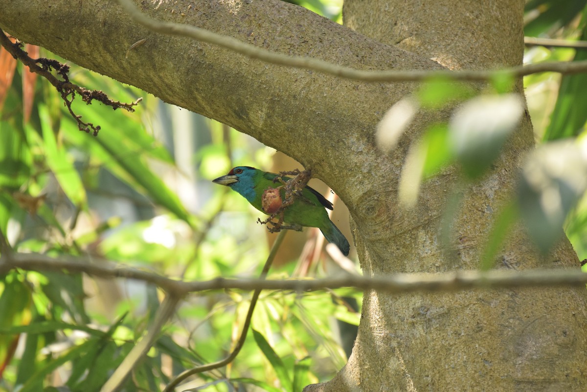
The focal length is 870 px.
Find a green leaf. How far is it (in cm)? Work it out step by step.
Position in the image: (126, 164)
Endpoints: (66, 120), (190, 217)
Size in pixels = sqrt((190 - 66)**2 + (217 - 120)**2) = 157 px
Physical size ~ 28.7 cm
Depth = focal length * physical size / size in pixels = 870 * 28.7 / 157 = 159.0 cm
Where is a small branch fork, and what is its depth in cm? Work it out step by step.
Position in the image: (289, 198)
Endpoints: (273, 232), (299, 170)
Size in pixels = sqrt((299 - 273)**2 + (232 - 170)**2) = 67 px
Physical size ~ 8.2 cm
Depth = focal length * physical size / size in pixels = 870 * 8.2 / 67 = 106.5 cm
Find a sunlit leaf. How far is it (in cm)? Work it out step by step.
Position in the image: (60, 162)
Endpoints: (39, 105), (80, 204)
Size in pixels = sqrt((80 - 39)**2 + (204 - 105)**2) = 107 px
Physical size ~ 18.9 cm
Depth = focal length * physical size / size in pixels = 870 * 18.9 / 107 = 153.7 cm
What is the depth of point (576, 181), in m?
0.65
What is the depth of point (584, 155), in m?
0.66
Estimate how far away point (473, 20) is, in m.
1.03
